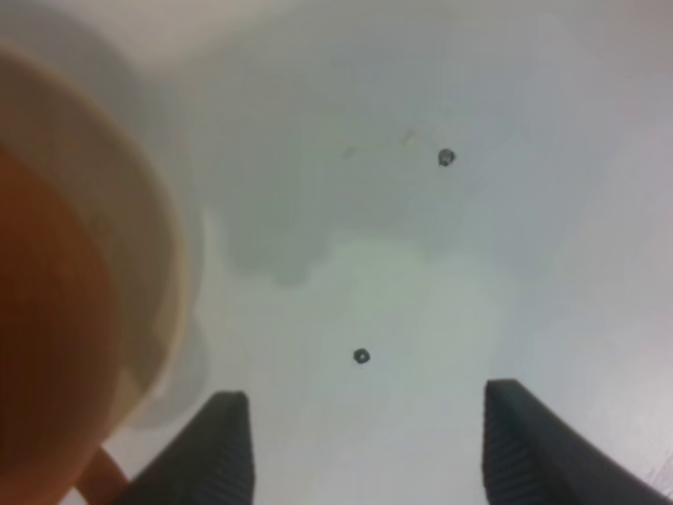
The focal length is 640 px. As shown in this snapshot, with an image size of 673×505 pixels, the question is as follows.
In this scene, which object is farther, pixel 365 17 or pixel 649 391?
pixel 649 391

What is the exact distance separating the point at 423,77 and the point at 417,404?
0.306 feet

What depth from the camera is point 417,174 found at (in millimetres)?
166

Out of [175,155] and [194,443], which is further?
[175,155]

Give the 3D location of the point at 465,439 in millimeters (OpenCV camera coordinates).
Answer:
(39, 57, 198)

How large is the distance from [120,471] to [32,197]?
3.01 inches

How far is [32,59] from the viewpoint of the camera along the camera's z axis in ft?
0.447

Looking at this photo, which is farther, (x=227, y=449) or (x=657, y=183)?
(x=657, y=183)

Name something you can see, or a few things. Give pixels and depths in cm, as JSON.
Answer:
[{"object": "teapot", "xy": [42, 347], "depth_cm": 15.4}]

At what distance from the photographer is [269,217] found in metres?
0.160

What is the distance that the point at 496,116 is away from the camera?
167 millimetres

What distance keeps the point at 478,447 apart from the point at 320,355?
6.3 centimetres

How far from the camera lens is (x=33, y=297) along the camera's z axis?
150 millimetres

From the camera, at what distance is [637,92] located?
0.573 ft

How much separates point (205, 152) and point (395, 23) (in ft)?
0.178

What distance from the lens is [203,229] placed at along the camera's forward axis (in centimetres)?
15.6

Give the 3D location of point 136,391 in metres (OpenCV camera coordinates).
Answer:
(-0.052, 0.035, 0.165)

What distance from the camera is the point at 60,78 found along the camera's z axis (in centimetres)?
13.9
